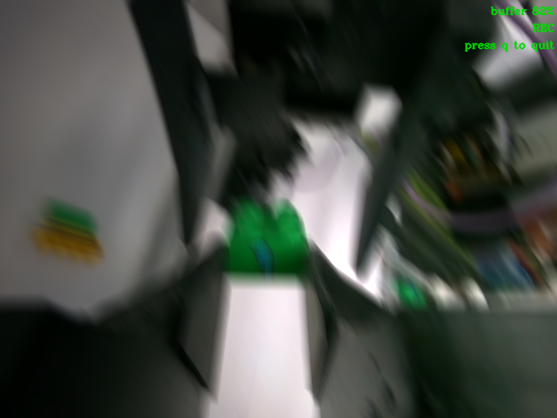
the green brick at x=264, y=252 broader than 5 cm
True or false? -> false
